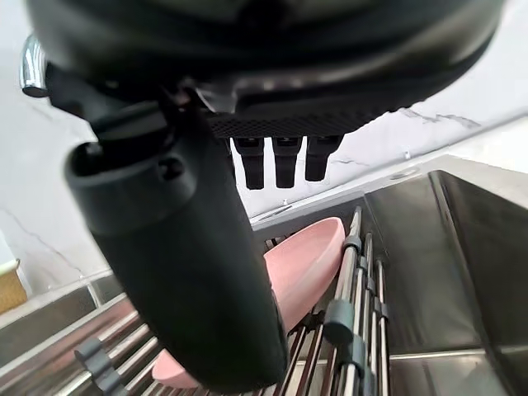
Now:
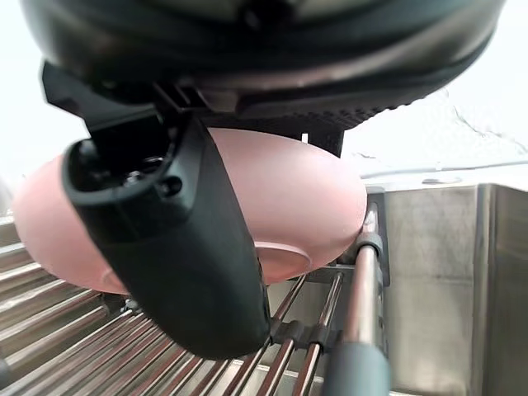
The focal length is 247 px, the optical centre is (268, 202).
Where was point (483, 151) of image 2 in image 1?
[448, 133]
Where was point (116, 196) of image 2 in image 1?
on the gripper
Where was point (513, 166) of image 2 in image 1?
[478, 139]
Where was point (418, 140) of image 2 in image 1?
[391, 137]
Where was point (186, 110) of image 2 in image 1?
on the gripper
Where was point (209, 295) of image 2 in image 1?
on the gripper
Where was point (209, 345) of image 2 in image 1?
on the gripper
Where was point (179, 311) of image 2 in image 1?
on the gripper
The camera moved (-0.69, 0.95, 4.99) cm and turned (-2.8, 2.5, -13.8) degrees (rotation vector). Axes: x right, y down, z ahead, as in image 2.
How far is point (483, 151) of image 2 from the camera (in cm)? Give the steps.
In image 1: (448, 133)
Lens distortion: small
Without the rotation = (448, 133) rotated by (2.8, -2.5, 13.8) degrees = (446, 165)
Parallax in x = 446 − 483 = -37 px
Pixels from centre = 446 − 268 = 178 px
Depth = (focal length × move right − pixels from centre × move ahead) / parallax = (247 × (-0.69) − 178 × 4.99) / (-37) = (-170.43 − 888.22) / (-37) = -1058.65 / (-37) = 28.6 cm
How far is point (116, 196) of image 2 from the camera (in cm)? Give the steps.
In image 1: it moves with the camera, so can't triangulate
Depth by eye ≈ 4.2 cm
